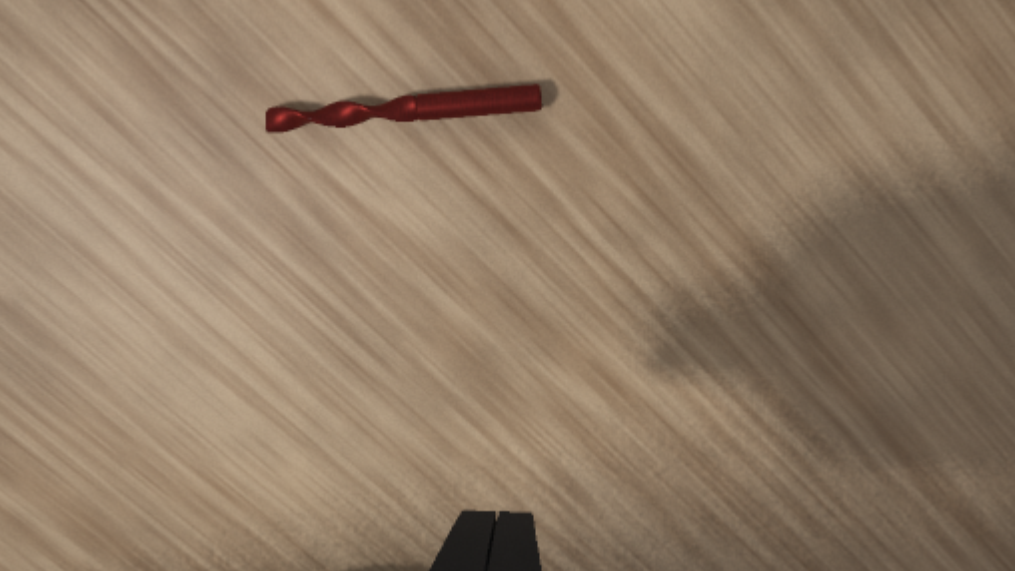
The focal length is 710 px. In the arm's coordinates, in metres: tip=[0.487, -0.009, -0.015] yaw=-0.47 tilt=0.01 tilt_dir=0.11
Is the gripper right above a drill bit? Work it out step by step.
Drill bit: at (412, 108)
Spot straight below the gripper: (513, 384)
Error right in the image ≈ -0.025 m
Error up in the image ≈ 0.078 m
Image right, in the arm's axes = (cos(yaw), sin(yaw)) = (cos(-0.47), sin(-0.47)) = (0.892, -0.453)
Image up, in the arm's axes = (-sin(yaw), cos(yaw)) = (0.453, 0.892)
Move = error right * image right + error up * image up = -0.025 * (0.892, -0.453) + 0.078 * (0.453, 0.892) = (0.013, 0.081) m
Goal = tip + move = (0.487, -0.009) + (0.013, 0.081) = (0.500, 0.072) m
Length of the move = sqrt(0.013^2 + 0.081^2) = 0.082 m
Lined up (within 0.02 m)? 0.082 >= 0.02, so no
